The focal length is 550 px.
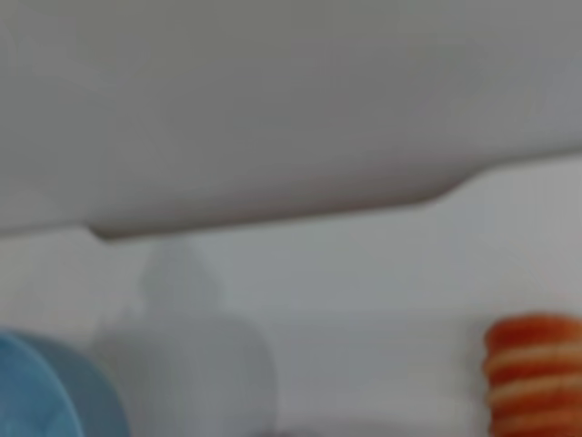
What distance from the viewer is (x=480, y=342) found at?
32.2cm

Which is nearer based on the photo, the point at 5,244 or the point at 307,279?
the point at 307,279

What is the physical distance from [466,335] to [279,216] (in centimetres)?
20.1

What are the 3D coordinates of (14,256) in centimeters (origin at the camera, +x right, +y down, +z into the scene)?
(-30.1, 3.9, 59.1)

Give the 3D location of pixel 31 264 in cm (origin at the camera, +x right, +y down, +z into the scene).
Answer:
(-27.2, 4.6, 56.8)

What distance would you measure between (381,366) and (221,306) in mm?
142

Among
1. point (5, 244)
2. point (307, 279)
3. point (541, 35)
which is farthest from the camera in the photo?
point (5, 244)

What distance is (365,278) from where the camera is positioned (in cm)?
38.1

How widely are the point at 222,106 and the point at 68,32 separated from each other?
9.9cm

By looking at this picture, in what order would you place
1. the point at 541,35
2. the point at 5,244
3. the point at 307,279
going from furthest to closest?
the point at 5,244, the point at 307,279, the point at 541,35

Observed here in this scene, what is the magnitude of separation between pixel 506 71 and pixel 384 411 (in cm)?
20.7

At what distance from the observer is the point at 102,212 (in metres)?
0.52

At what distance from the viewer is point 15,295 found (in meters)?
0.55

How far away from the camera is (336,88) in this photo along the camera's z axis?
337 millimetres

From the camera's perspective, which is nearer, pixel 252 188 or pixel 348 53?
pixel 348 53

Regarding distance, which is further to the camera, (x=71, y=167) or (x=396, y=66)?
(x=71, y=167)

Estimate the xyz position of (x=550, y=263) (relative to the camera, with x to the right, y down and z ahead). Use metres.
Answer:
(0.150, 0.026, 0.328)

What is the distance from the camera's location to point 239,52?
321 millimetres

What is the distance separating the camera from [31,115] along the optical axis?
0.40 m

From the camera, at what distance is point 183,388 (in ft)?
1.32

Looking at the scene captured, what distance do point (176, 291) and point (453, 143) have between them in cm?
24.8

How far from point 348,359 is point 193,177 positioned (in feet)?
0.63

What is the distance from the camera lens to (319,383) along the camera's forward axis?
0.35 meters
